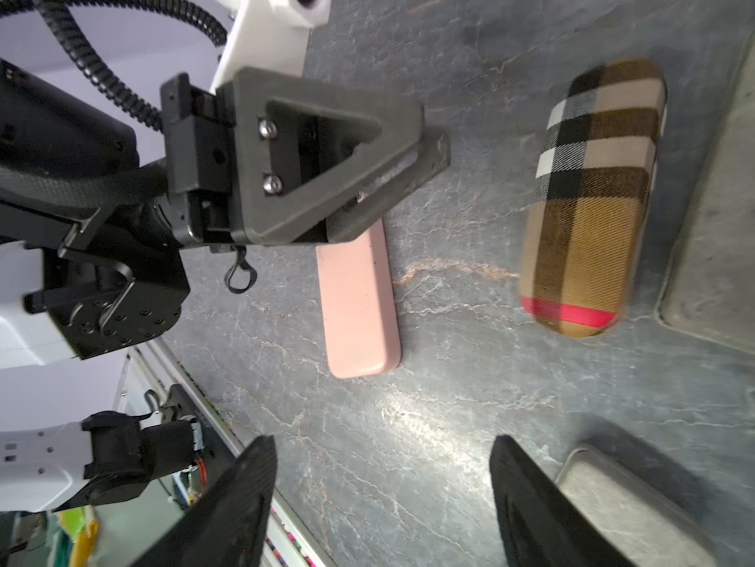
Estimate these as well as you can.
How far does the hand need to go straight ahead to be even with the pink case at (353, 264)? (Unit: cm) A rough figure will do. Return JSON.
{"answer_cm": 21}

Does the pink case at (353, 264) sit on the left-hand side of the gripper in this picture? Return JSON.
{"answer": true}

